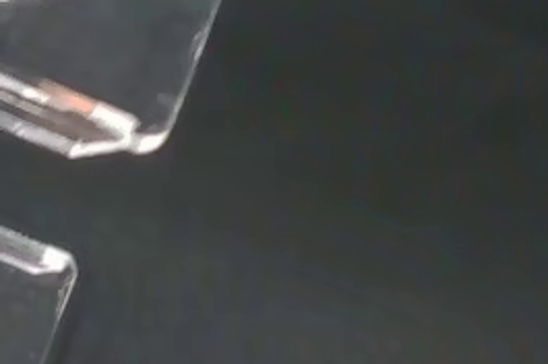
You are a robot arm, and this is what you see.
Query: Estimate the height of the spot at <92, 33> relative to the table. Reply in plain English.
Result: Its height is 18.5 cm.
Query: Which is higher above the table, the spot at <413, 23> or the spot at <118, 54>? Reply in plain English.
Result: It's the spot at <118, 54>.
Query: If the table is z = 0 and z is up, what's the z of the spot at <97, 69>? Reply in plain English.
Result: Its height is 18.5 cm.
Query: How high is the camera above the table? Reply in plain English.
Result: It's 33.7 cm up.
